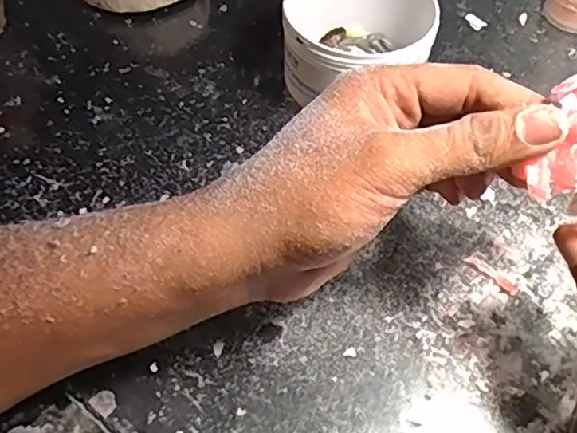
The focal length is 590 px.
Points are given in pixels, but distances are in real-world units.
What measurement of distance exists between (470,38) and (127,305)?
316 mm

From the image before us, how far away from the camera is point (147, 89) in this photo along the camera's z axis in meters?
0.39

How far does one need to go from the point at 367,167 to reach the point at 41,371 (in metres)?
0.15

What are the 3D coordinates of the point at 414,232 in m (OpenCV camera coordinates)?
(0.070, 0.008, 0.325)

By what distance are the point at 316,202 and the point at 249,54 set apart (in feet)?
0.72

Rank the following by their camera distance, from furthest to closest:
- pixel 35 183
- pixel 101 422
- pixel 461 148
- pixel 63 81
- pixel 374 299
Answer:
pixel 63 81 → pixel 35 183 → pixel 374 299 → pixel 101 422 → pixel 461 148

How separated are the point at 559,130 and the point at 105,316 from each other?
0.585ft

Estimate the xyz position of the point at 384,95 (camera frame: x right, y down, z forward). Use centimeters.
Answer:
(3.9, -4.9, 23.4)

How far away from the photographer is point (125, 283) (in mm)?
223

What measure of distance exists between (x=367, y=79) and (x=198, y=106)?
0.17m

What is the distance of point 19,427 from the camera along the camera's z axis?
27.4cm

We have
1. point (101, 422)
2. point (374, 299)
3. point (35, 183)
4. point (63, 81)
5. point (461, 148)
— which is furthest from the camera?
point (63, 81)

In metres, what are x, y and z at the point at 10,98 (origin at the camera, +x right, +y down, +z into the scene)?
(-0.174, -0.075, 0.379)

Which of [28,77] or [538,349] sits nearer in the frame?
[538,349]

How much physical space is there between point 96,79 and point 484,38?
0.896ft

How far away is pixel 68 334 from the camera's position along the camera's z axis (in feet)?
0.76

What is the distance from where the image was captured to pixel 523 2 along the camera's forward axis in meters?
0.44

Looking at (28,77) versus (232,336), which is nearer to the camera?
(232,336)

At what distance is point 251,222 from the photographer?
0.22 m

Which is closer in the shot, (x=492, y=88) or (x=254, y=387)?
(x=492, y=88)

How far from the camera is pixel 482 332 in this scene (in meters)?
0.29

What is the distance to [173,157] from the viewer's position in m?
0.36

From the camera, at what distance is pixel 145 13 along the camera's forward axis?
0.42 m
